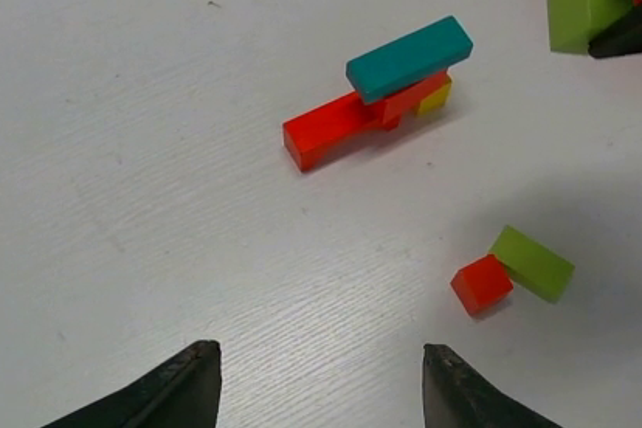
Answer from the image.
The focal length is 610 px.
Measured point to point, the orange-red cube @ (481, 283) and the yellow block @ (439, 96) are 5.4 inches apart.
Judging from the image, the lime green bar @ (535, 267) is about 2.0 inches long.
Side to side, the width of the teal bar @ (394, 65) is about 1.1 inches.
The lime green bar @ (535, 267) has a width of 1.1 inches.
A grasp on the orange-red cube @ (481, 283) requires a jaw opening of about 1.2 inches.
